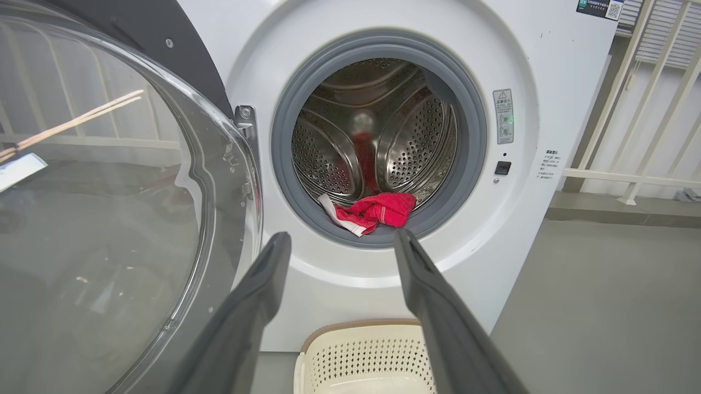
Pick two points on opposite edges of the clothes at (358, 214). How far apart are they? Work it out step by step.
Actual span ≈ 14.2 cm
Opposite edges: (329, 215), (409, 213)
Apparent span = √((409 − 329)² + (215 − 213)²) = 80 px
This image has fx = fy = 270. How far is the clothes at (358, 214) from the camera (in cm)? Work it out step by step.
Depth = focal length × actual span / apparent span = 270 × 14.2 / 80 = 47.9 cm
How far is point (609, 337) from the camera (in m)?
0.662
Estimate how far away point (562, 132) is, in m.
0.376
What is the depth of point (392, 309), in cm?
50.9
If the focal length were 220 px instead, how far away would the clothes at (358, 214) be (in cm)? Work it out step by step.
Depth = focal length × actual span / apparent span = 220 × 14.2 / 80 = 39.0 cm
